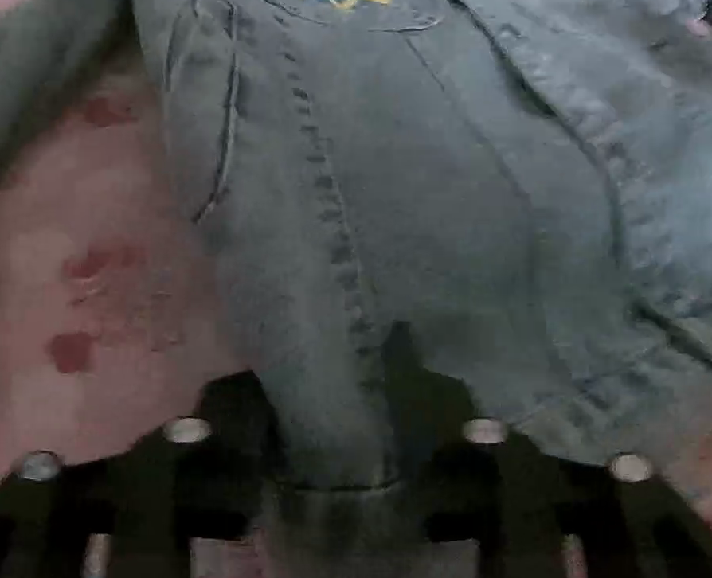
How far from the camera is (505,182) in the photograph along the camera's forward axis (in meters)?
0.178

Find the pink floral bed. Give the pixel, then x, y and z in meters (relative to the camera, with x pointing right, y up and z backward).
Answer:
(74, 267), at (-0.104, 0.005, -0.162)

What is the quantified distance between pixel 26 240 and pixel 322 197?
0.124 m

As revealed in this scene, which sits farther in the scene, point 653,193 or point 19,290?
point 653,193

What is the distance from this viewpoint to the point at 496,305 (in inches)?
6.47

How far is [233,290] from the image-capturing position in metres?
0.117

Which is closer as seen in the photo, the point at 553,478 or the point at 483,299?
the point at 553,478

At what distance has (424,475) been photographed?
78 millimetres

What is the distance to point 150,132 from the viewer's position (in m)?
0.198

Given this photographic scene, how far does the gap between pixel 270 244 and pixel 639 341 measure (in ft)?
0.479

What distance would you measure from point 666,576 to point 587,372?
122mm

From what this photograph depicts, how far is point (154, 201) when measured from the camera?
0.180m

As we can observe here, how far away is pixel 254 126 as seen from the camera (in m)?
0.137

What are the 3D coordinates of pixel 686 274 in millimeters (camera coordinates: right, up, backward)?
(144, 1, -180)

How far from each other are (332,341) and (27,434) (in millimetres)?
111

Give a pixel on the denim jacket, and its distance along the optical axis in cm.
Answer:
[449, 154], 18.3 cm

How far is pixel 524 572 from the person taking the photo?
0.053 meters

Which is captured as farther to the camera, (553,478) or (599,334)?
(599,334)

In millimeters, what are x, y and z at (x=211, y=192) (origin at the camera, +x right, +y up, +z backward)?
(-38, 25, -125)
